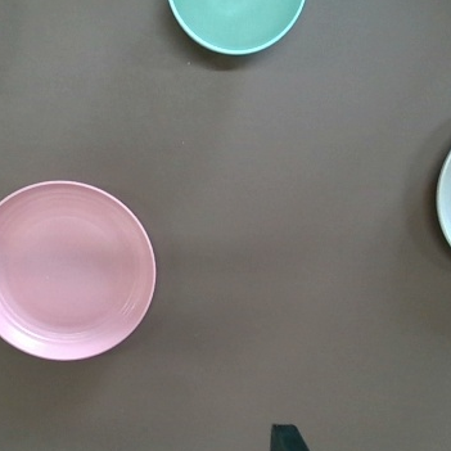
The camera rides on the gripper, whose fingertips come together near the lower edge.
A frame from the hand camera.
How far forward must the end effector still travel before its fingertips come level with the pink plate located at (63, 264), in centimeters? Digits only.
39.2
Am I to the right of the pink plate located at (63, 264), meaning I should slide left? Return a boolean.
true
